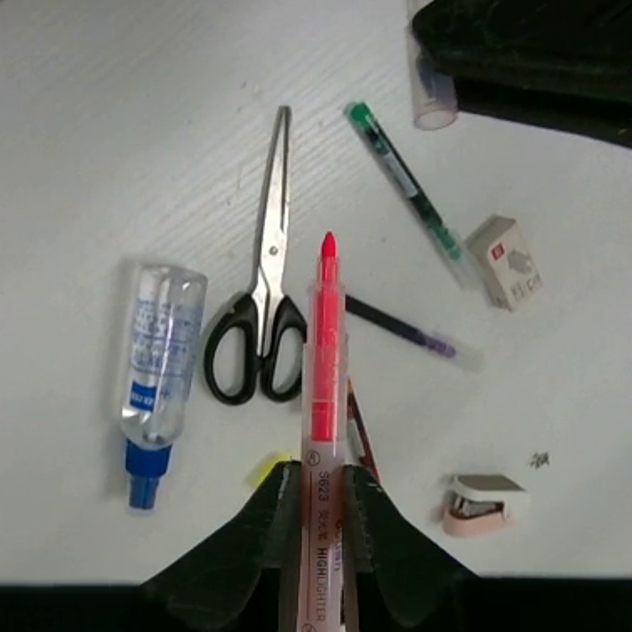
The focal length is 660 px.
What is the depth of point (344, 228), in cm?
36.7
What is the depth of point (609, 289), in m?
0.489
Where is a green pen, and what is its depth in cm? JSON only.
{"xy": [361, 116], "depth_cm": 34.3}
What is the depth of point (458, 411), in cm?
46.0
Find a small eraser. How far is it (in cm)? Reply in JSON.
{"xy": [498, 247], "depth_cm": 40.5}
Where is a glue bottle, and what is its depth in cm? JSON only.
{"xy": [170, 297], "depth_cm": 30.6}
